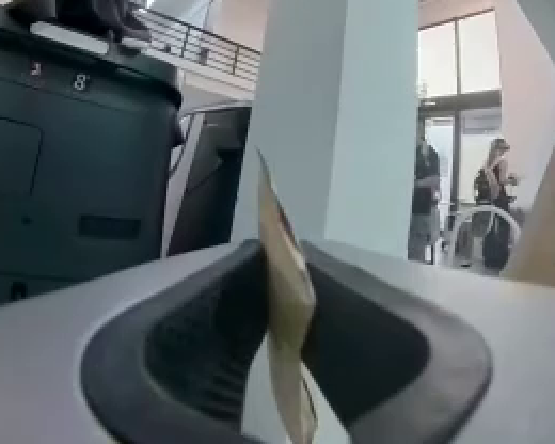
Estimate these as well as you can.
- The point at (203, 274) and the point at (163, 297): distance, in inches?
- Around 0.6 in.
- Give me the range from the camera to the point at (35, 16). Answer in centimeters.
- Around 33.1 cm.
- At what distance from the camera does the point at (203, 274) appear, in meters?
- Around 0.095 m.
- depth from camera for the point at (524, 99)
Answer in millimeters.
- Around 4042 mm.
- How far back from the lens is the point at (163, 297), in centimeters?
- Around 8.4 cm.
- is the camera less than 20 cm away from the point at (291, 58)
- No.
